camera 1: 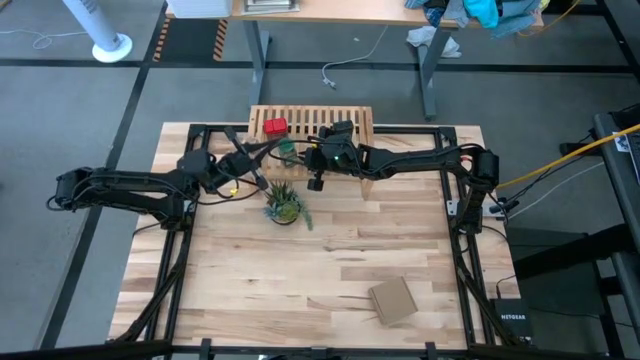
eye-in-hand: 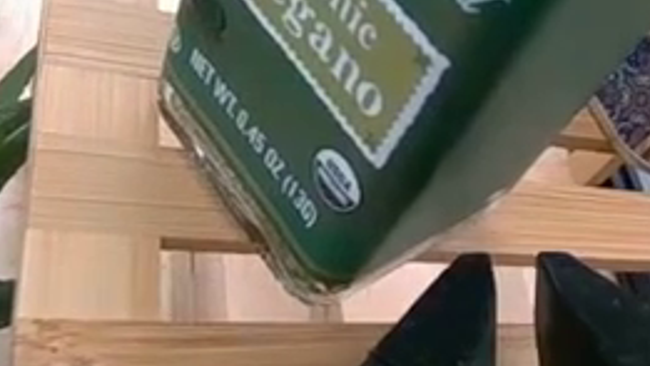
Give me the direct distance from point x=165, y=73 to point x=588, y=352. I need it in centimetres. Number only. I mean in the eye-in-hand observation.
6.5

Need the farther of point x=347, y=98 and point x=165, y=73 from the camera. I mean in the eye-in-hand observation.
point x=165, y=73

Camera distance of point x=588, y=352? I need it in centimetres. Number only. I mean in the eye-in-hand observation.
8.0

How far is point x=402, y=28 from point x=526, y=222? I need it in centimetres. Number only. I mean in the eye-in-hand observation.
6.7

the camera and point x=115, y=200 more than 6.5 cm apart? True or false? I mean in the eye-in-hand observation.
true

